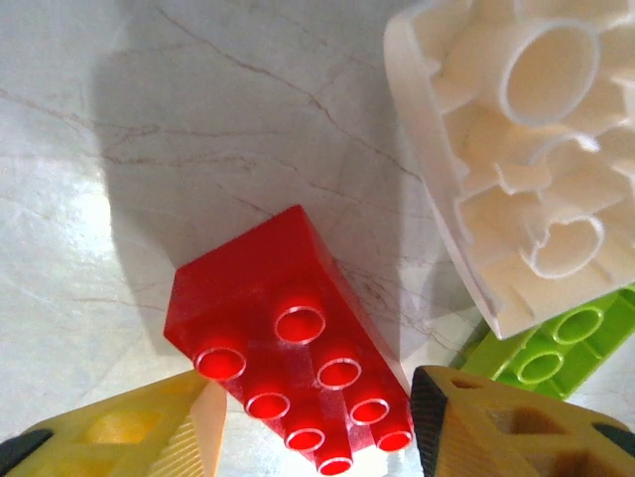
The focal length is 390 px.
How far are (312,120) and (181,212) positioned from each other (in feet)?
0.103

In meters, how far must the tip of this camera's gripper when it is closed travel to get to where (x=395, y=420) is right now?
0.021

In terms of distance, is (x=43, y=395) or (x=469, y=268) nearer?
(x=469, y=268)

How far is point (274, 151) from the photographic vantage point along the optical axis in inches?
2.91

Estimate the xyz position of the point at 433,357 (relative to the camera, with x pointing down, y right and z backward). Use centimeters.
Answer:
(3.5, 3.6, -11.6)

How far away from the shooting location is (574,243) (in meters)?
0.070

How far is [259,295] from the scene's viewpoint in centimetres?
6.9

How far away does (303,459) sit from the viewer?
0.449 feet

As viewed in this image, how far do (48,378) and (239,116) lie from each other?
8.2 centimetres

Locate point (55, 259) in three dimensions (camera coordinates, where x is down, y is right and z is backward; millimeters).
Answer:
(4, -53, -79)

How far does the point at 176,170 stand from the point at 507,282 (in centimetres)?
6.6

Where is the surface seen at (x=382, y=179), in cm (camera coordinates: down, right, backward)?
(-1.2, 1.4, -8.1)

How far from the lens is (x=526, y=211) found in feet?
0.216

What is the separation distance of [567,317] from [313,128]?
78 millimetres

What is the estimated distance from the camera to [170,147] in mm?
70

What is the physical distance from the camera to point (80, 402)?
0.103 meters

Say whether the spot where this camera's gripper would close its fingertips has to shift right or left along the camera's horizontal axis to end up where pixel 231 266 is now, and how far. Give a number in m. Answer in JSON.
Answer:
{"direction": "left", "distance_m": 0.017}

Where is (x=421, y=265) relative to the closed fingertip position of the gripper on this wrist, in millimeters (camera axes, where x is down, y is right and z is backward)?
(-29, 25, -3)

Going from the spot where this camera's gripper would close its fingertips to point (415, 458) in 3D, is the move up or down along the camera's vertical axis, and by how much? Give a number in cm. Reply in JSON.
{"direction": "down", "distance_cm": 5.0}

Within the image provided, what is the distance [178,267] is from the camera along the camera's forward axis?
0.085m

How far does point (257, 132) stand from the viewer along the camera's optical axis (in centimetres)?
7.1

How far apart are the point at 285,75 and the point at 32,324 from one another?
0.078m

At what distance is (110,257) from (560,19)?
0.281ft

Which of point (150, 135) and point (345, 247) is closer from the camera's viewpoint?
point (150, 135)
